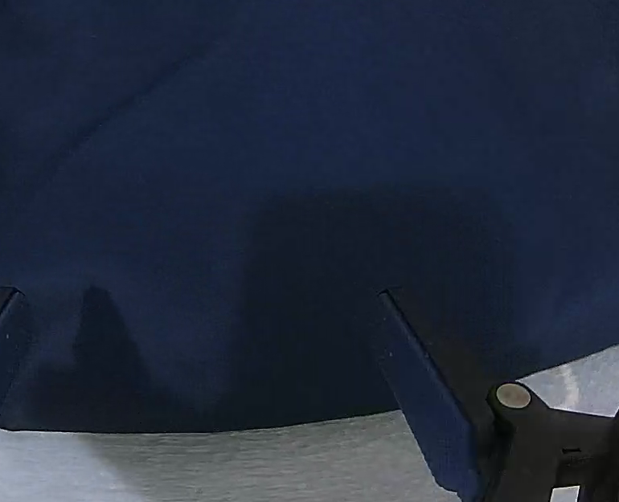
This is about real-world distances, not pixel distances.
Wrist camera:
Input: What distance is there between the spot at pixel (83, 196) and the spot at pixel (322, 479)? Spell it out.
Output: Thirteen centimetres.
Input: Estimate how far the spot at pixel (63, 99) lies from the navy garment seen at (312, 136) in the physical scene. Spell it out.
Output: Ten centimetres.
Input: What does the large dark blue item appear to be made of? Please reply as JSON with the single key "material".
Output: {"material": "fabric"}
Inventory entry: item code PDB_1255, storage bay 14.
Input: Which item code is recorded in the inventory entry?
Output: The recorded item code is PDB_1255.
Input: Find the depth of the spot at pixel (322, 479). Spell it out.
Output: Fifteen centimetres.
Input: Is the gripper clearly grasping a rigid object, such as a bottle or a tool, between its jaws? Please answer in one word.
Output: No
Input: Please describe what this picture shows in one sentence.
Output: A large piece of navy cloth lies spread over a pale grey surface, with the dark jaws of a gripper visible at the lower edges and shadows falling across the cloth.
